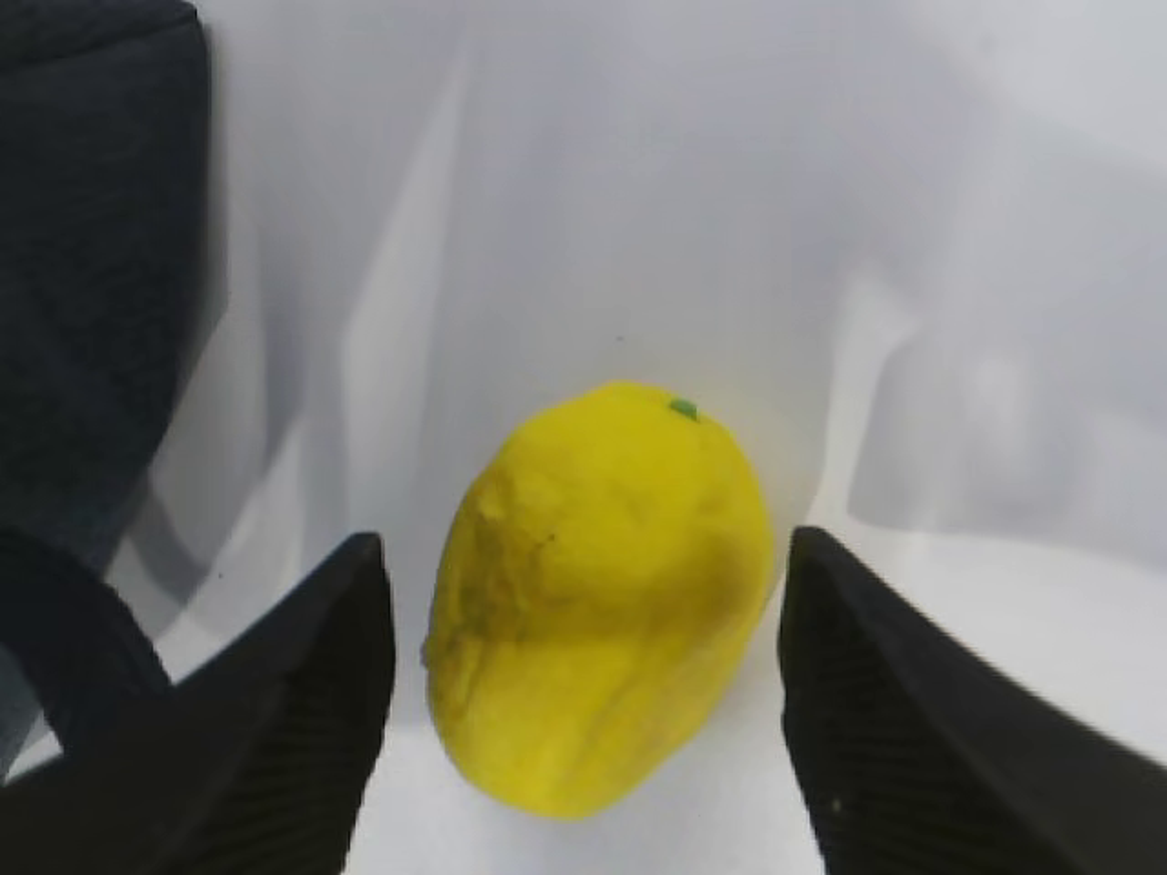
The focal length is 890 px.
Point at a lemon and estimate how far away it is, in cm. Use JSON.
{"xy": [598, 591], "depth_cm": 12.3}
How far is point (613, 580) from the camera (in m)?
0.123
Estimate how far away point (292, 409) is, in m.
0.206
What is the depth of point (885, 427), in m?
0.141
